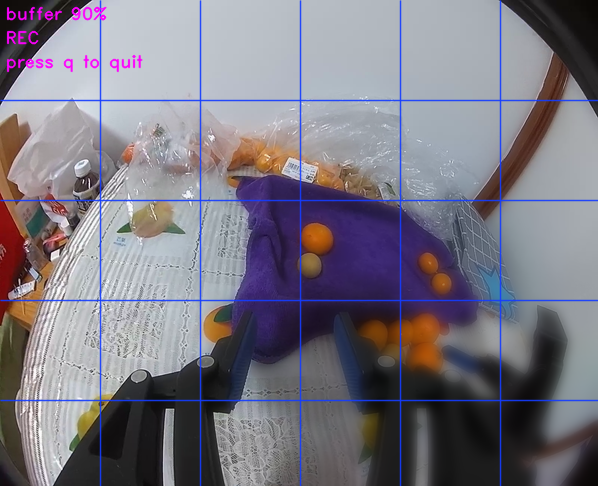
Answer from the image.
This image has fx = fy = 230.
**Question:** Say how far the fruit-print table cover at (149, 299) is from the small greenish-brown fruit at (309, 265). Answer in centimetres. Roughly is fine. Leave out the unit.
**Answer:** 17

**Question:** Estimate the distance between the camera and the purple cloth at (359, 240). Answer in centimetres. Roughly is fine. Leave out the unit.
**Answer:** 34

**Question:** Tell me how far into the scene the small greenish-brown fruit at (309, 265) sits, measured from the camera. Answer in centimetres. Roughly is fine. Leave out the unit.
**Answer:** 24

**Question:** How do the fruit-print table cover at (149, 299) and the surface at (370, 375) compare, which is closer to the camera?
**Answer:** surface at (370, 375)

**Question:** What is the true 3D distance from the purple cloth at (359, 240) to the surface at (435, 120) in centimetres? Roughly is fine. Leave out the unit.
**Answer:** 39

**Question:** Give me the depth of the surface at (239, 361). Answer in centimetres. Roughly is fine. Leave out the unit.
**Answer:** 8

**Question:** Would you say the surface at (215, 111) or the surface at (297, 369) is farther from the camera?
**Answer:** surface at (215, 111)

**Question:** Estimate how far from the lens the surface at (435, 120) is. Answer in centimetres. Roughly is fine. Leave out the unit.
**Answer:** 40

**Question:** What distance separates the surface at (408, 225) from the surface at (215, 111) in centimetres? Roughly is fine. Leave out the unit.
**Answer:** 44

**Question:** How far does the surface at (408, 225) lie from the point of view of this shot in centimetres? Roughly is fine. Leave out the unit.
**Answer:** 39

